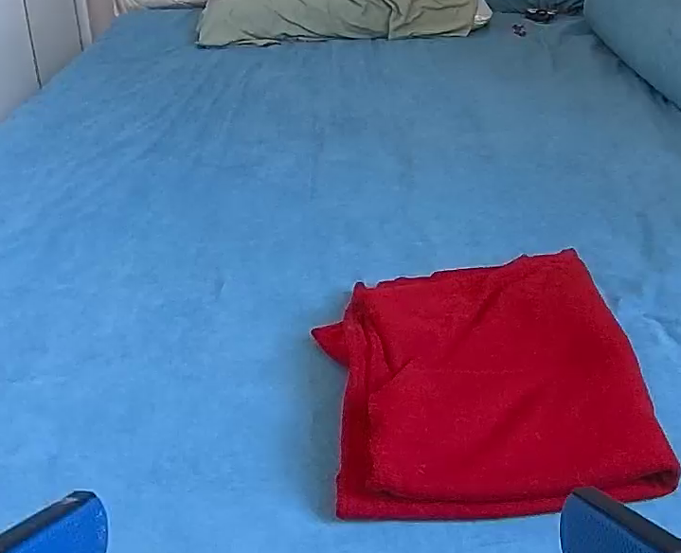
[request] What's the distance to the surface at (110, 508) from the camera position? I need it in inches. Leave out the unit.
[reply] 17.3
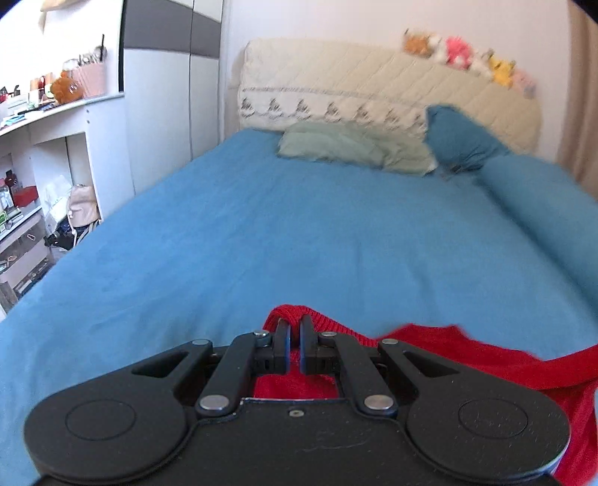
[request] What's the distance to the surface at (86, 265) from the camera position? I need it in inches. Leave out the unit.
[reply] 15.9
